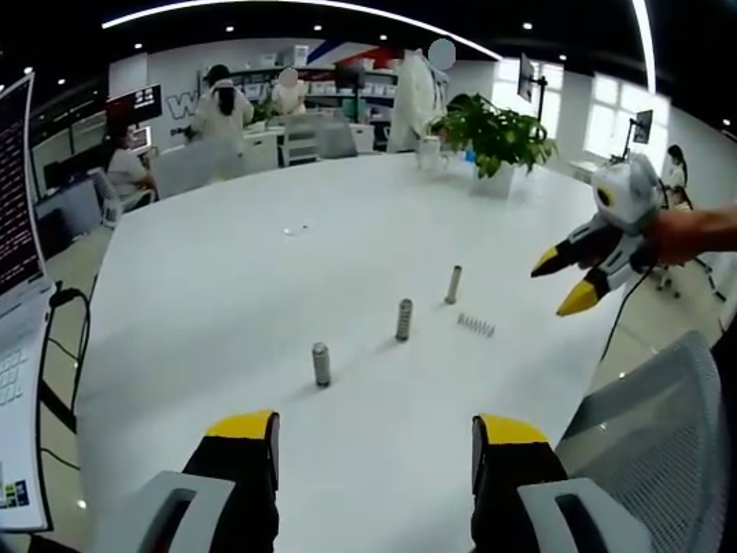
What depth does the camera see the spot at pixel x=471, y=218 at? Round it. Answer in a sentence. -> The estimated depth of the spot at pixel x=471, y=218 from the camera is 0.69 metres.
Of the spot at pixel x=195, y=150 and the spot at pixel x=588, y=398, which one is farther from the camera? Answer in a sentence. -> Of the two, the spot at pixel x=588, y=398 and the spot at pixel x=195, y=150, the farther is the spot at pixel x=195, y=150.
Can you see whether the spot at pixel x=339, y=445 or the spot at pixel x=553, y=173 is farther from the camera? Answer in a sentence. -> Comparing the spot at pixel x=553, y=173 and the spot at pixel x=339, y=445, the more distant object is the spot at pixel x=553, y=173.
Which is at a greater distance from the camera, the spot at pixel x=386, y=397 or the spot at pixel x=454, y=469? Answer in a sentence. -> For the spot at pixel x=386, y=397 versus the spot at pixel x=454, y=469, the deeper object is the spot at pixel x=386, y=397.
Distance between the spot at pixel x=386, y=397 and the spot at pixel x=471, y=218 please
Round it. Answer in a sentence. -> The estimated distance from the spot at pixel x=471, y=218 to the spot at pixel x=386, y=397 is 0.55 metres.
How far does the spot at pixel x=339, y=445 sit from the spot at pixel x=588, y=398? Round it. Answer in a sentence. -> Between the spot at pixel x=588, y=398 and the spot at pixel x=339, y=445, the distance is 0.30 metres.
